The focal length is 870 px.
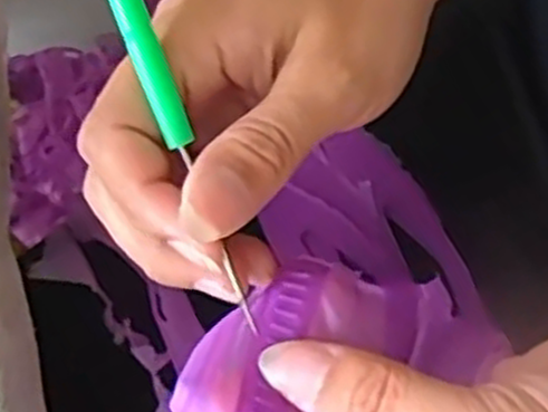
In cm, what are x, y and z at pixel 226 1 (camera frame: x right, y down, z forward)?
(-1.3, -5.6, 23.9)

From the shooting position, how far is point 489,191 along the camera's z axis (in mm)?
408

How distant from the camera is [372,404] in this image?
0.720 ft

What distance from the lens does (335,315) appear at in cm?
24.6

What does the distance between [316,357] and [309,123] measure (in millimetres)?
63

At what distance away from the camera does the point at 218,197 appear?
0.222 meters

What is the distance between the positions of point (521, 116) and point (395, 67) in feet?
0.576

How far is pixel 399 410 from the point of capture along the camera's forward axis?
21.6 centimetres

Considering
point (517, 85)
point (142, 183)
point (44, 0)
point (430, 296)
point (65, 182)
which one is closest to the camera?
point (142, 183)

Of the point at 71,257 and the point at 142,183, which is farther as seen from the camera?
the point at 71,257

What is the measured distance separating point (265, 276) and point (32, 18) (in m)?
0.887

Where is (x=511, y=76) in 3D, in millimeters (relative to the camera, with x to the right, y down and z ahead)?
(115, -62, 414)

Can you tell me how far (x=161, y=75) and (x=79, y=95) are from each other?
1.977 feet

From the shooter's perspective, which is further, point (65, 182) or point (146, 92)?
point (65, 182)

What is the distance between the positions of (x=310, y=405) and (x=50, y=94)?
64.3cm

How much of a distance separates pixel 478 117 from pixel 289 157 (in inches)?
8.16

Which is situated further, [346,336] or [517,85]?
[517,85]

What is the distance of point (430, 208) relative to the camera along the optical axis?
412mm

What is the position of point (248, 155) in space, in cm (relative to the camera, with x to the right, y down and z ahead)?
(-0.7, -1.3, 22.8)

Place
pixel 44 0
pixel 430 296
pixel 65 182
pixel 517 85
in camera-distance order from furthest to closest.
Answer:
pixel 44 0
pixel 65 182
pixel 517 85
pixel 430 296

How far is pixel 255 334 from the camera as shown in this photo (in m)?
0.241

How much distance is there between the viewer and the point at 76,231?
433mm

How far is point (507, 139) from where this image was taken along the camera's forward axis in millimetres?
410
